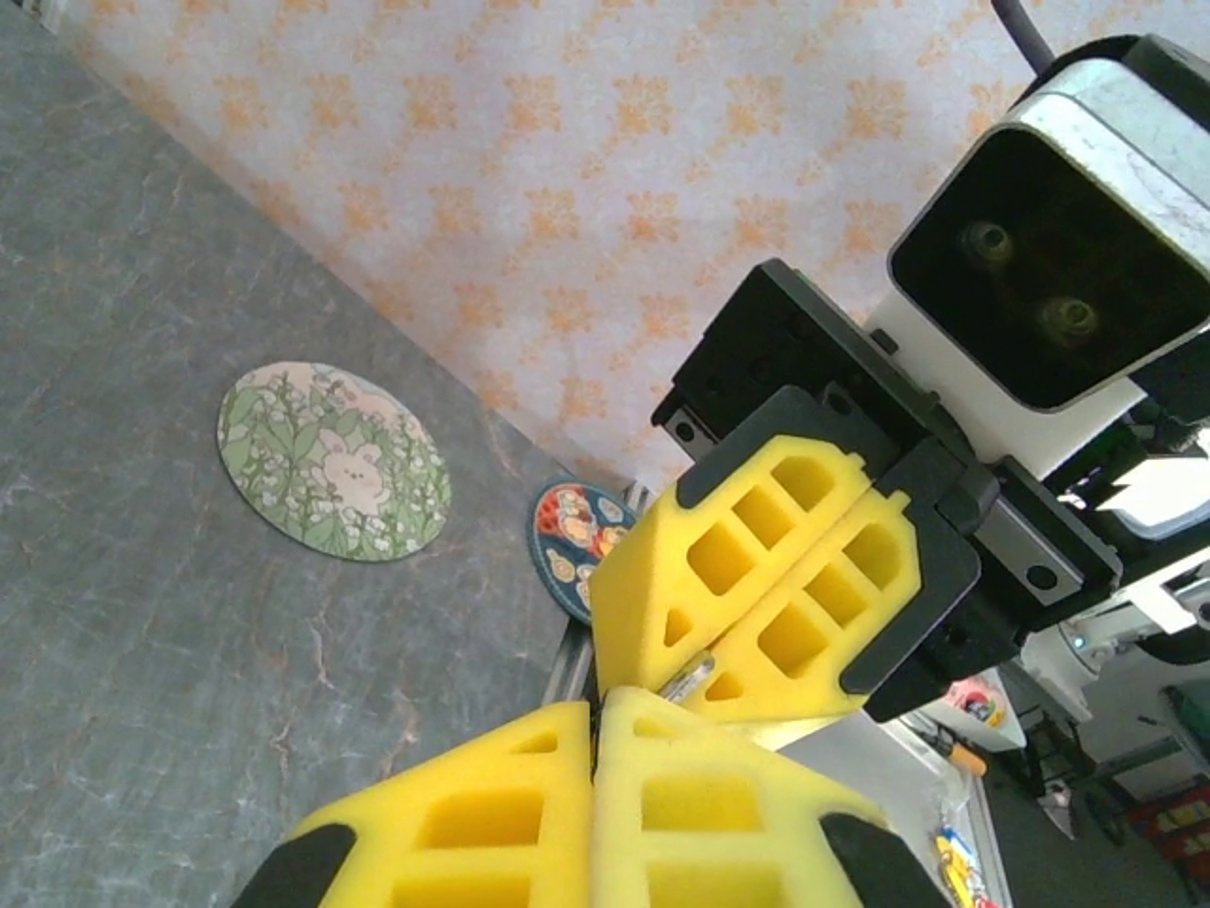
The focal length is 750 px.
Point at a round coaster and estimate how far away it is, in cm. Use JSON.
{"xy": [333, 462], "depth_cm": 54.3}
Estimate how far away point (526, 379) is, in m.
0.78
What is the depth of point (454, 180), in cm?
68.7
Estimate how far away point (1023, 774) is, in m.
2.96
